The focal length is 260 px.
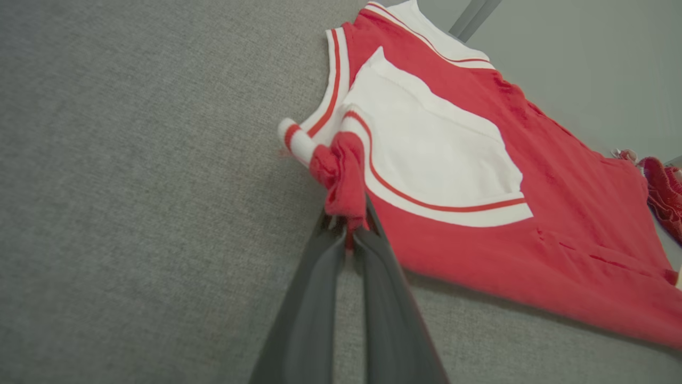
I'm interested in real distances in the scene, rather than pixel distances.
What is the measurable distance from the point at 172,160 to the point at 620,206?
398 millimetres

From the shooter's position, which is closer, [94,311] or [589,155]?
[94,311]

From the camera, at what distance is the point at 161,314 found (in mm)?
89

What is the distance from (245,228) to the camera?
10.8cm

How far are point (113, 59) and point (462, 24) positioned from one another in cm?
71.9

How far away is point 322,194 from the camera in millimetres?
128

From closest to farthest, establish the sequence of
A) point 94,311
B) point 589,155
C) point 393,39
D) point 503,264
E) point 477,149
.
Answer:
point 94,311 → point 503,264 → point 477,149 → point 393,39 → point 589,155

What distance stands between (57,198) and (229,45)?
0.11 meters

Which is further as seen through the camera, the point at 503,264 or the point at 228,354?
the point at 503,264

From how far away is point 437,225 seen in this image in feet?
0.46

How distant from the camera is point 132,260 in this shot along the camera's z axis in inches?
3.58

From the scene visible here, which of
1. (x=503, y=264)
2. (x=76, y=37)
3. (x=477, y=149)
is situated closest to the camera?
(x=76, y=37)

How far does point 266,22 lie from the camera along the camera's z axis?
0.17 metres

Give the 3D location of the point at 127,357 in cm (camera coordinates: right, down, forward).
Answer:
(-7.0, 5.8, 8.1)

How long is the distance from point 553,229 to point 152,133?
10.09 inches

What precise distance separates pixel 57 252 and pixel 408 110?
7.23 inches

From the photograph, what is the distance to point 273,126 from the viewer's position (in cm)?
13.3

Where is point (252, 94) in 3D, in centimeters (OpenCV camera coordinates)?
(-4.6, -4.7, 13.7)

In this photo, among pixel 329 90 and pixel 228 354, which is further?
pixel 329 90

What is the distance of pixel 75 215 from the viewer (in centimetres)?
8.9

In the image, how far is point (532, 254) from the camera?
165mm

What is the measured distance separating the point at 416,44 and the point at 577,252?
211 mm

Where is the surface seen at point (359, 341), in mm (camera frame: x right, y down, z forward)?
(8, 68, 109)
